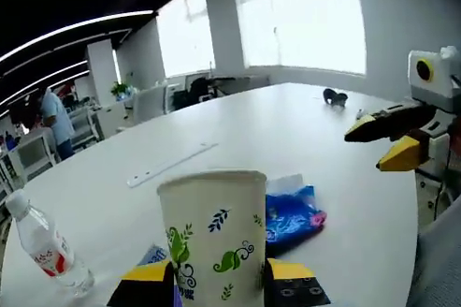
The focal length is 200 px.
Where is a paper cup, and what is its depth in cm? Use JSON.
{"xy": [212, 210], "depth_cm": 9.5}
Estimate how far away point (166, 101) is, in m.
1.933
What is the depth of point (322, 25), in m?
1.502
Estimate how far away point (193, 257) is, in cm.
9.6
